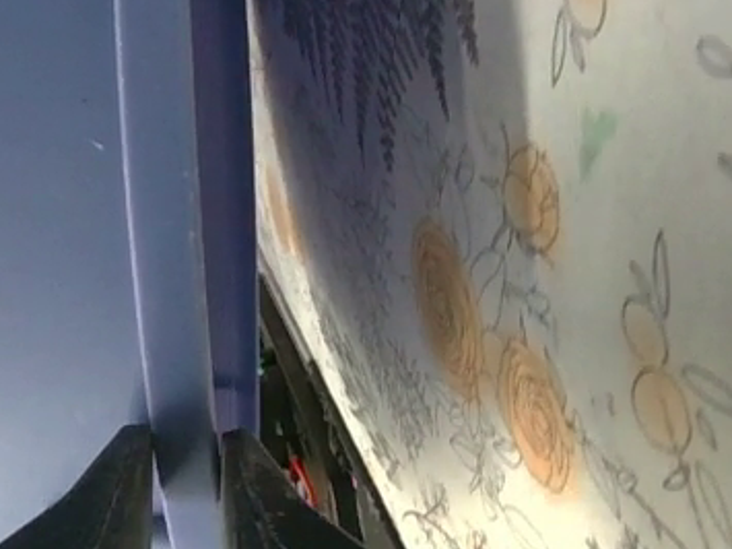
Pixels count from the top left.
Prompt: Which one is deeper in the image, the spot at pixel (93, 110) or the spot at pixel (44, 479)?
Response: the spot at pixel (44, 479)

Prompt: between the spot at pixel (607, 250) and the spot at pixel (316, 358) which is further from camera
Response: the spot at pixel (316, 358)

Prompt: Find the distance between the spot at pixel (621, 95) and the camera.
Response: 4.5 inches

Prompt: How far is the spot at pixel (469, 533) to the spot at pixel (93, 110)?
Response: 5.6 inches

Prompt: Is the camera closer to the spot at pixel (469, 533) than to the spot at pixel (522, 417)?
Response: no

